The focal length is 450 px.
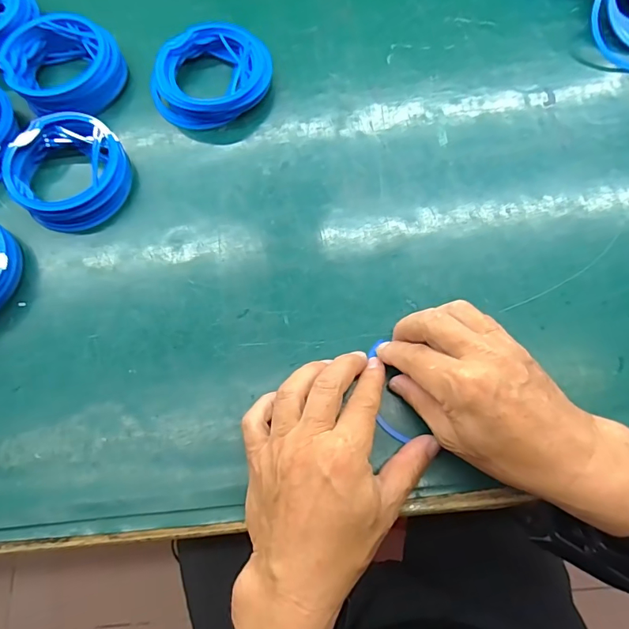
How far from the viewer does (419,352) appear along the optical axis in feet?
0.950

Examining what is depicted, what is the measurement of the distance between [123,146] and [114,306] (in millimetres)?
154

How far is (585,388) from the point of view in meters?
0.326

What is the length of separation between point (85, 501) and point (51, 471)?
0.111 feet

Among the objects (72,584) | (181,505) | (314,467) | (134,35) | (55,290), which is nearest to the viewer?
(314,467)

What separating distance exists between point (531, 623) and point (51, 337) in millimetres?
533

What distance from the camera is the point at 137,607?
101.0 cm

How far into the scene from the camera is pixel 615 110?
0.400m

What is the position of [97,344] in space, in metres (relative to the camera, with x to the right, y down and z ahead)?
(-0.171, 0.023, 0.350)

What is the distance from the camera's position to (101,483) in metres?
0.316

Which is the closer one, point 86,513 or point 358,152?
point 86,513

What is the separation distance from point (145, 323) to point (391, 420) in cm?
20.6

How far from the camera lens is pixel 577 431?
10.14 inches

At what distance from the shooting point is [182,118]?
0.411 metres

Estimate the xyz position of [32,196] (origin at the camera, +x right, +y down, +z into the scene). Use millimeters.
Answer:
(-239, -100, 378)

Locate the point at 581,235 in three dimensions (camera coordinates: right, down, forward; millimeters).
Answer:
(220, -65, 367)

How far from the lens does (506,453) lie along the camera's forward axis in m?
0.258

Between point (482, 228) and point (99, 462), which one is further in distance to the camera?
point (482, 228)

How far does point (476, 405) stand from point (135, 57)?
459 mm

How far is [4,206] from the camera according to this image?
1.278 ft

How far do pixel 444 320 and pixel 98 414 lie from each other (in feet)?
0.851

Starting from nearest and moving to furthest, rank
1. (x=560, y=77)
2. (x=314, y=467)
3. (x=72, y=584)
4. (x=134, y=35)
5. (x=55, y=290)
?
1. (x=314, y=467)
2. (x=55, y=290)
3. (x=560, y=77)
4. (x=134, y=35)
5. (x=72, y=584)

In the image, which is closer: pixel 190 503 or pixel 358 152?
pixel 190 503
